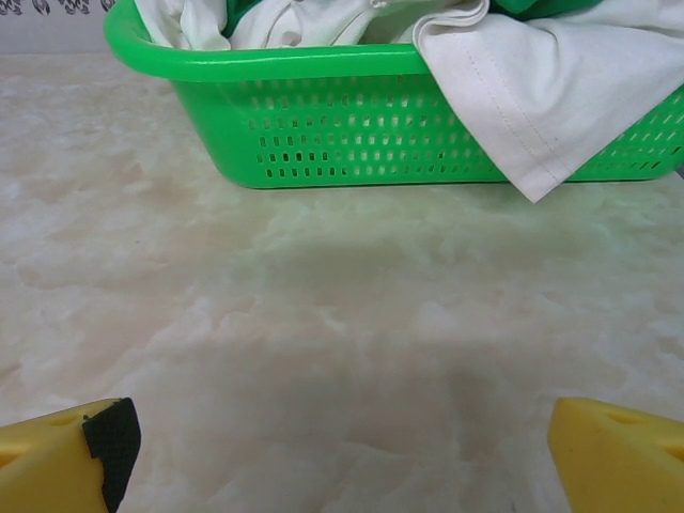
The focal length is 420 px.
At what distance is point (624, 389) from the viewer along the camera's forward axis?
0.582ft

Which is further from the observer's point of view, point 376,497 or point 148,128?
point 148,128

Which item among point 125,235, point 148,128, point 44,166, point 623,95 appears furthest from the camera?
point 148,128

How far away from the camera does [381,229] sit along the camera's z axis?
0.795ft

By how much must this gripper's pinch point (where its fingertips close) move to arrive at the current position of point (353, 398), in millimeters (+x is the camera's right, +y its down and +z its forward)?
(4, 22, 82)

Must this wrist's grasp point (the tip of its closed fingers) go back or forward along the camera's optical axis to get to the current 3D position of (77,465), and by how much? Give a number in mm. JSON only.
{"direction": "back", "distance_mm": 19}

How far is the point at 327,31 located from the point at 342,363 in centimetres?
14.6

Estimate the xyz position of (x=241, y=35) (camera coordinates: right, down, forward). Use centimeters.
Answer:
(-4.8, -10.8, 20.0)

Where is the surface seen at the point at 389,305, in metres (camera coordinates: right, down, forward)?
(0.023, 0.022, 0.207)

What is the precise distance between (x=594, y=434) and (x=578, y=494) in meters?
0.016

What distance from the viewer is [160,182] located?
0.892 feet

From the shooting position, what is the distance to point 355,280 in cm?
21.7

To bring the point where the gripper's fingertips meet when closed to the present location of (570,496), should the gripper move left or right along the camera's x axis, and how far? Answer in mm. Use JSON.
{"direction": "right", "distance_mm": 48}

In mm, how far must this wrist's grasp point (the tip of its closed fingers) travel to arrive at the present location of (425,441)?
85

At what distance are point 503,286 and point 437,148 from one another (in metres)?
0.083

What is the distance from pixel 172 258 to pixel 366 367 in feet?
0.397

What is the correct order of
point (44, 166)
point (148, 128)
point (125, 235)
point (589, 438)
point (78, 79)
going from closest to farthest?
1. point (589, 438)
2. point (125, 235)
3. point (44, 166)
4. point (148, 128)
5. point (78, 79)

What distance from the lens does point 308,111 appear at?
0.205 meters

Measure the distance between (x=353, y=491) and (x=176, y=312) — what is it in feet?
0.378

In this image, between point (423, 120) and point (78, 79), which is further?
point (78, 79)

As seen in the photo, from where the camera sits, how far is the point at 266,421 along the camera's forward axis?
16.9 centimetres

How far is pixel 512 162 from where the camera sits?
18.9 cm

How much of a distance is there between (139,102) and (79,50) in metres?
0.130

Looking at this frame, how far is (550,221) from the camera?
0.812ft

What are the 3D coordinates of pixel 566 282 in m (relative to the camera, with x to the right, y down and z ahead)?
(0.117, 0.011, 0.217)

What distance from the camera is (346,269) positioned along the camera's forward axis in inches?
8.74
